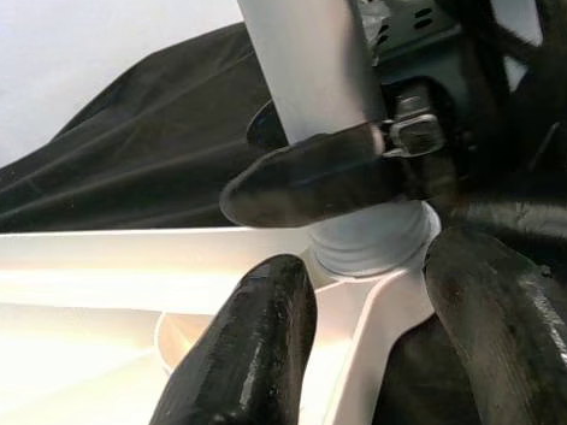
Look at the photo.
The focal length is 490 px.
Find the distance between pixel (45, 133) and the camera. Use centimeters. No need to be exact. 56 cm
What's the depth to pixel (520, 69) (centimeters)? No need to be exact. 12 cm
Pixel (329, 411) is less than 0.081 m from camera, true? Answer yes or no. no
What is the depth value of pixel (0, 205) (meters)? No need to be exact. 0.43 m
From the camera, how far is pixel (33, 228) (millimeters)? 380 mm
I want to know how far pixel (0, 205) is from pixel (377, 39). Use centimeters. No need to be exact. 38 cm
